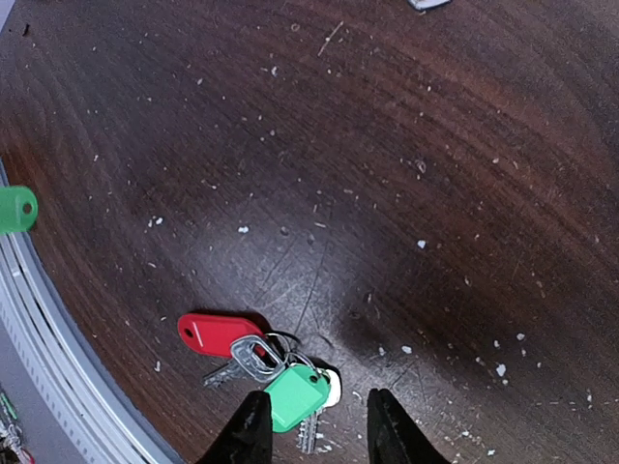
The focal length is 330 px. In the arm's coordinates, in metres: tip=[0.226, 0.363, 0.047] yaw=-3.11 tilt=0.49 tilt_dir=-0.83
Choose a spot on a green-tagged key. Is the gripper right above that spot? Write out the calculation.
Green-tagged key: pixel (300, 391)
Going straight down, the gripper lands at: (347, 359)
Error right in the picture ≈ -0.019 m
Error up in the picture ≈ -0.014 m
Picture right, in the arm's axes = (cos(yaw), sin(yaw)) = (cos(-3.11), sin(-3.11)) = (-1.000, -0.032)
Picture up, in the arm's axes = (-sin(yaw), cos(yaw)) = (0.032, -1.000)
Move = error right · picture right + error up · picture up = -0.019 · (-1.000, -0.032) + (-0.014) · (0.032, -1.000) = (0.019, 0.015) m
Goal = tip + move = (0.226, 0.363) + (0.019, 0.015) = (0.245, 0.378) m
Length of the move = √(0.019² + 0.015²) = 0.024 m
Lined up (within 0.02 m)? 0.024 ≥ 0.02, so no
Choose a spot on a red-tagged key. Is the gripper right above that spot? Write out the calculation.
Red-tagged key: pixel (207, 333)
Going straight down, the gripper lands at: (347, 359)
Error right in the picture ≈ -0.066 m
Error up in the picture ≈ 0.005 m
Picture right, in the arm's axes = (cos(yaw), sin(yaw)) = (cos(-3.11), sin(-3.11)) = (-1.000, -0.032)
Picture up, in the arm's axes = (-sin(yaw), cos(yaw)) = (0.032, -1.000)
Move = error right · picture right + error up · picture up = -0.066 · (-1.000, -0.032) + 0.005 · (0.032, -1.000) = (0.066, -0.003) m
Goal = tip + move = (0.226, 0.363) + (0.066, -0.003) = (0.292, 0.360) m
Length of the move = √(0.066² + (-0.003)²) = 0.066 m
Lined up (within 0.02 m)? 0.066 ≥ 0.02, so no
